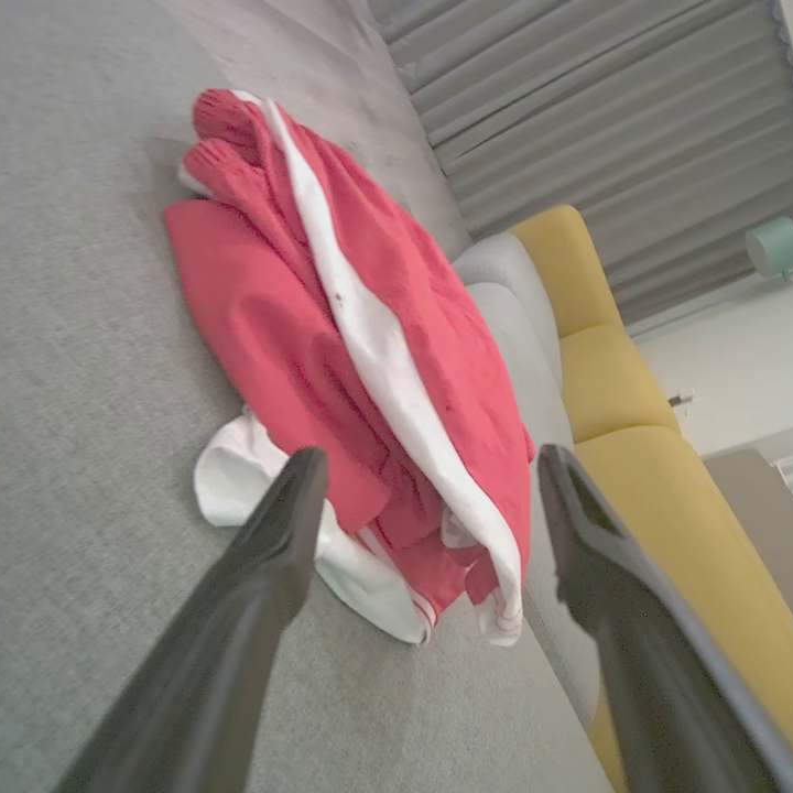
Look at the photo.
What's the distance from my viewpoint to the garment at (367, 370)?
~22.7 centimeters

Measure the garment at (367, 370) for me, longest side.
~26.2 centimeters

